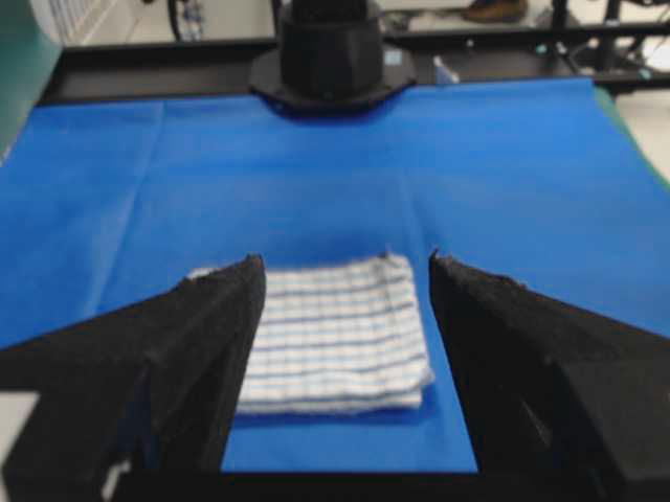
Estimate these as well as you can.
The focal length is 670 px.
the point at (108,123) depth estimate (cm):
79.1
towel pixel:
(335,335)
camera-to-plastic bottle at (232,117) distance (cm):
can't see any plastic bottle
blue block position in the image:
blue block not found
